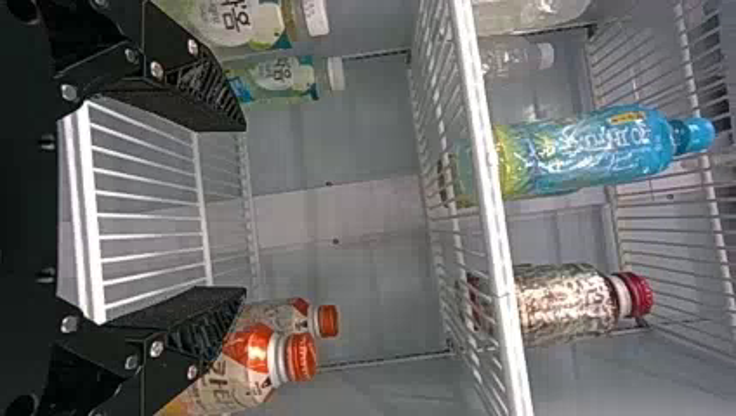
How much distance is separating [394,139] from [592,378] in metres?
0.409

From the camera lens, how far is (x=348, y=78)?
603 mm

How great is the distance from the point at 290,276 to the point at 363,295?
12.0 cm

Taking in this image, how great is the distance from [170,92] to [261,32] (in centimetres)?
20.2

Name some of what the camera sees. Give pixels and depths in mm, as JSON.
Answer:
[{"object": "blue bottle", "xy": [589, 151], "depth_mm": 296}]

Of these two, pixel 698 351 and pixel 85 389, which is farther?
pixel 698 351

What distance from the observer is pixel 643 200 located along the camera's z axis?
1.753ft

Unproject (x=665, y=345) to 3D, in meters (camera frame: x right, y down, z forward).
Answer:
(0.375, 0.180, 0.480)

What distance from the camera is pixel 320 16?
0.311m

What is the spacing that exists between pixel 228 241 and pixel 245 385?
31.0 cm

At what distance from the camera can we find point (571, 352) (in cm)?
49.4

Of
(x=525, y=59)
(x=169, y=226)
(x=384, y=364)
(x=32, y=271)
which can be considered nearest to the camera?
(x=32, y=271)

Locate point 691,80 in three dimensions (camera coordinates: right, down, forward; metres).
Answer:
(0.347, -0.138, 0.408)

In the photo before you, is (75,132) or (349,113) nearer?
(75,132)

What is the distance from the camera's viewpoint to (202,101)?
14.1 cm

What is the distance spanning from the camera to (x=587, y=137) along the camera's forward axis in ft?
0.976

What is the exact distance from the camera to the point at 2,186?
0.074m

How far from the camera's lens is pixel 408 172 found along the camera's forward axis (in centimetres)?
59.7
